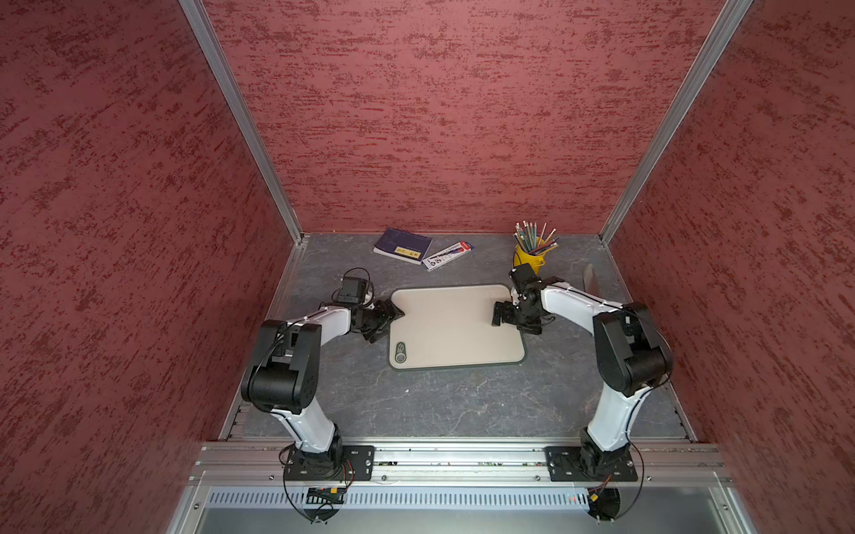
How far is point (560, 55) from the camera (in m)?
0.789
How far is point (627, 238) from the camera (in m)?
1.149
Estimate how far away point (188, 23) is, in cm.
72.3
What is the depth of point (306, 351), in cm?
49.4
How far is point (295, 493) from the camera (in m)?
0.719
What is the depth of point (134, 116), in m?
0.595
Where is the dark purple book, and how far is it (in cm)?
(399, 245), 118.7 cm
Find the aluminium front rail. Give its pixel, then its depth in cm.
(681, 487), 77.5 cm
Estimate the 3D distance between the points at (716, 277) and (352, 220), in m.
1.112
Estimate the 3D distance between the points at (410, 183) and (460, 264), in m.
0.332
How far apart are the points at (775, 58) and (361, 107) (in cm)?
92.1
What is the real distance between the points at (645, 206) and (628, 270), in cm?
23.1
